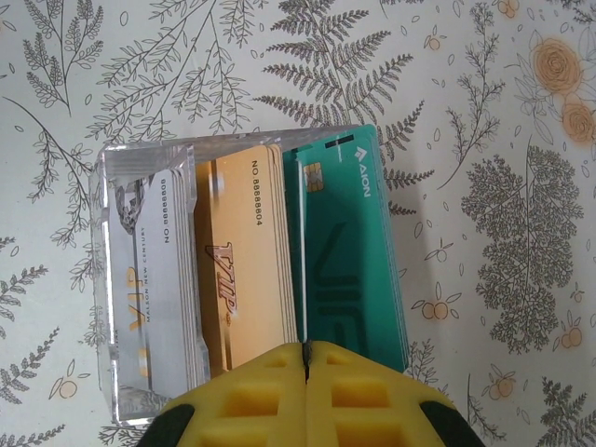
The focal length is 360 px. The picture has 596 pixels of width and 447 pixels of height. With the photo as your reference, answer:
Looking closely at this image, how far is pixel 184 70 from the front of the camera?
0.627 feet

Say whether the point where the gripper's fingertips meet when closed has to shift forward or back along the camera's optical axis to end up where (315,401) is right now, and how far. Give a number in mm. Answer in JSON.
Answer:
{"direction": "back", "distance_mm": 30}

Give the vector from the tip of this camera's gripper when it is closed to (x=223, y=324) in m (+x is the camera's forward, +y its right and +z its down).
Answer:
(0.051, -0.032, 0.005)

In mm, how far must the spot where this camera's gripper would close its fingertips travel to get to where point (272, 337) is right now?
41

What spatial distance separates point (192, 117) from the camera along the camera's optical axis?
18.9 cm

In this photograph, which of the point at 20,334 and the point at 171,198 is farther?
the point at 20,334

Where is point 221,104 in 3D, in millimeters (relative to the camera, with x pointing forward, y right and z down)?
(193, -42, -63)

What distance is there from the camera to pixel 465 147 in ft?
0.733

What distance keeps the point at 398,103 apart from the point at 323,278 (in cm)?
12.9

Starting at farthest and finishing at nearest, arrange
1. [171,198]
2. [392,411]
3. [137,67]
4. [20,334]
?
[137,67] → [20,334] → [171,198] → [392,411]

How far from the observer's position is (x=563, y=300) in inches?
8.97

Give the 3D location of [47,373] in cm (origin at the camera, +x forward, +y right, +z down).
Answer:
(16.4, -11.5, 6.9)

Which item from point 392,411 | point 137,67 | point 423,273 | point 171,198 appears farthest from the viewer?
point 423,273

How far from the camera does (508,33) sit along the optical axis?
0.240 m

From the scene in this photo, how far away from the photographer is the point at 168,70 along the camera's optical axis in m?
0.189

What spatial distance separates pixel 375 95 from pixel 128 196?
0.481 feet

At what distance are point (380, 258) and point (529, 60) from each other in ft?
0.680

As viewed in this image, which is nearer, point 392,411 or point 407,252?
point 392,411

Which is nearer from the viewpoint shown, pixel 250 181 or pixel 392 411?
pixel 392 411

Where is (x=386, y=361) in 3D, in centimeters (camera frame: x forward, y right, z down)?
(12.8, 3.1, 4.9)

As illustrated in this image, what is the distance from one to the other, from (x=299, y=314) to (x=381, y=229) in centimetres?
4.3

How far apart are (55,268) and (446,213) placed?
8.23 inches

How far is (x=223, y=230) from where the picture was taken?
145 millimetres

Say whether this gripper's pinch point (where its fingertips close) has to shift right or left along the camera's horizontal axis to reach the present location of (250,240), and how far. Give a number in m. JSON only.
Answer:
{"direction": "left", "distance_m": 0.020}

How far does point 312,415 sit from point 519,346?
20.9cm

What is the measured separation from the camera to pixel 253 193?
0.138m

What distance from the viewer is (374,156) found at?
133mm
